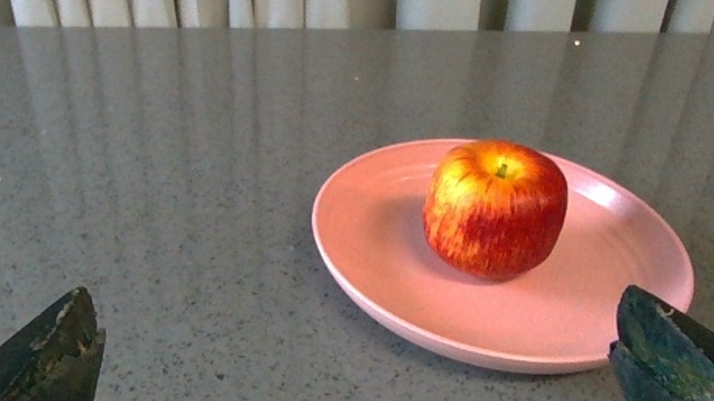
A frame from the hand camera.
[INFO] width across the apple: 67 mm.
[INFO] foreground pick, the apple vs the plate: The apple.
[INFO] spatial distance the plate near (370, 248) to the apple near (494, 211): 80 mm.
